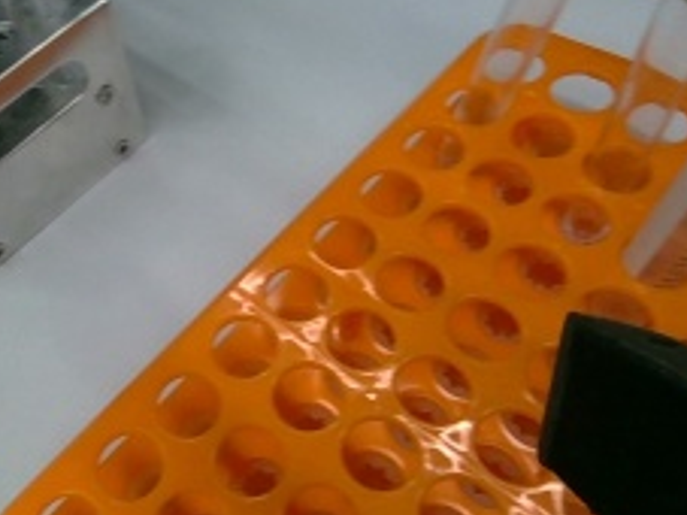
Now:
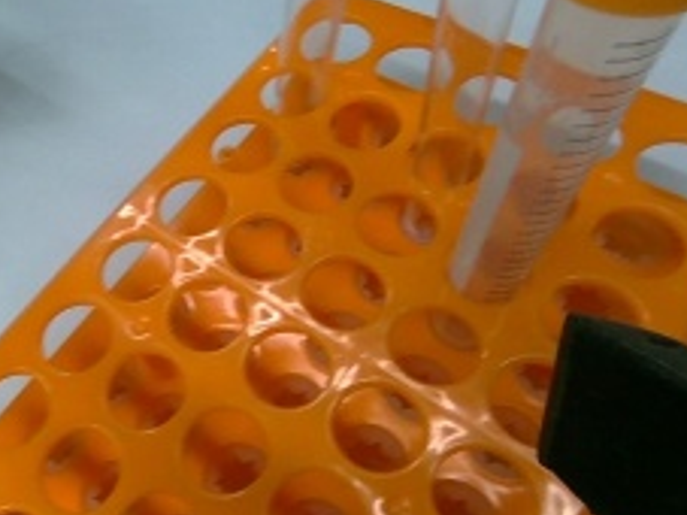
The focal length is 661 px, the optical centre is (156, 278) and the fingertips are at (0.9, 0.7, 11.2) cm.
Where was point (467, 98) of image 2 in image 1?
[643, 121]
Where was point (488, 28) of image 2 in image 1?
[679, 71]
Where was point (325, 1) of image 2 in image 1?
[522, 33]
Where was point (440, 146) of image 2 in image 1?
[613, 158]
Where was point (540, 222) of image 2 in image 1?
out of view
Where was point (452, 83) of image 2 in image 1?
[629, 107]
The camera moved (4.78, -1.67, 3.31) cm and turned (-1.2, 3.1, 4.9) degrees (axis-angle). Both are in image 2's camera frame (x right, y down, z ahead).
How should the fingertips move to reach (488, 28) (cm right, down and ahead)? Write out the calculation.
Same point in image 1: (679, 71)
Lens distortion: small
Without the rotation = (679, 71) rotated by (1.2, -3.1, -4.9) degrees = (608, 23)
Disparity in x = 608 - 488 = 120 px
Pixels from centre = 608 - 156 = 452 px
Depth = (focal length * move right - pixels from centre * move ahead) / disparity = (661 * 4.78 - 452 * 3.31) / 120 = (3159.58 - 1496.12) / 120 = 1663.46 / 120 = 13.9 cm
Right of the camera = (x - centre x) * depth / focal length = (488 - 156) * 13.9 / 661 = 7.0 cm
Down from the camera = (y - centre y) * depth / focal length = (28 - 278) * 13.9 / 661 = -5.3 cm
Offset = (right, down, depth) - fingertips = (7.0, -5.3, 13.9) - (0.9, 0.7, 11.2) = (6.1, -6.0, 2.7) cm
Between the fingers? no
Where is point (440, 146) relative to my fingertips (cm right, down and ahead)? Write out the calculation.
Same point in image 1: (613, 158)
Lens distortion: small
Without the rotation = (613, 158) rotated by (1.2, -3.1, -4.9) degrees = (552, 112)
Disparity in x = 552 - 440 = 112 px
Pixels from centre = 552 - 156 = 396 px
Depth = (focal length * move right - pixels from centre * move ahead) / disparity = (661 * 4.78 - 396 * 3.31) / 112 = (3159.58 - 1310.76) / 112 = 1848.82 / 112 = 16.5 cm
Right of the camera = (x - centre x) * depth / focal length = (440 - 156) * 16.5 / 661 = 7.1 cm
Down from the camera = (y - centre y) * depth / focal length = (146 - 278) * 16.5 / 661 = -3.3 cm
Offset = (right, down, depth) - fingertips = (7.1, -3.3, 16.5) - (0.9, 0.7, 11.2) = (6.2, -4.0, 5.3) cm
Between the fingers? no
